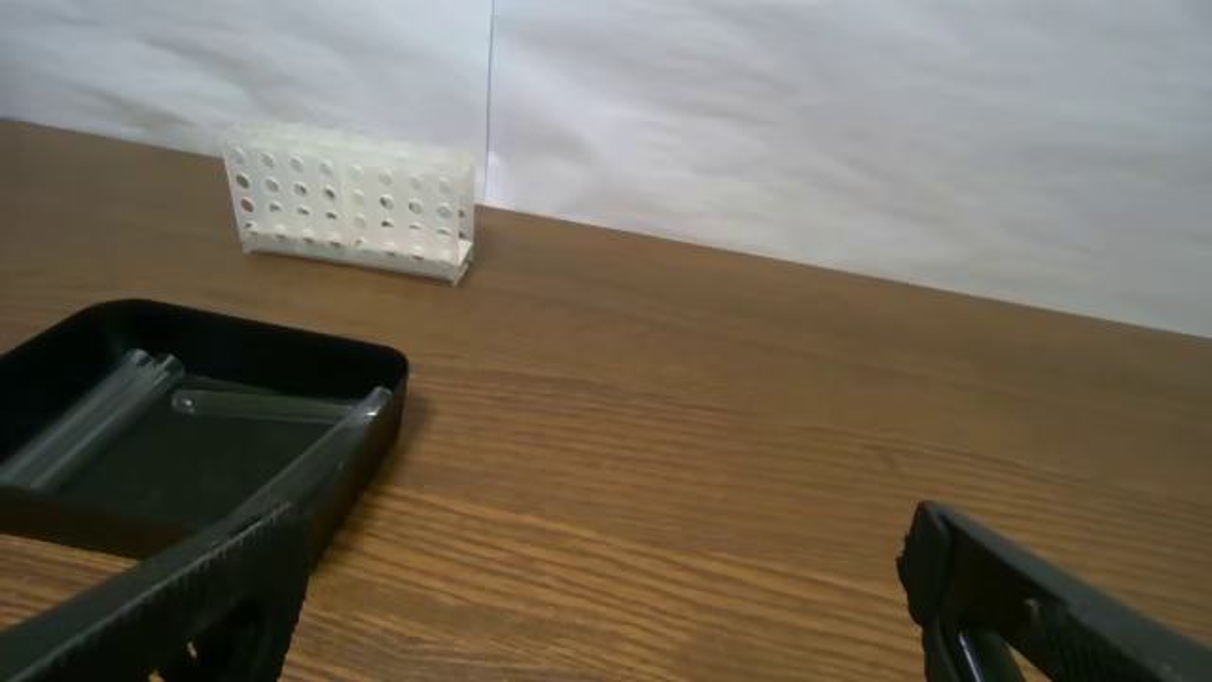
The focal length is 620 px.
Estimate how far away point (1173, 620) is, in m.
0.325
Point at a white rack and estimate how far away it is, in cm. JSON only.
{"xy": [347, 197], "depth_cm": 46.8}
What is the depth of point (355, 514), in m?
0.308
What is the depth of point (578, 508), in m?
0.332
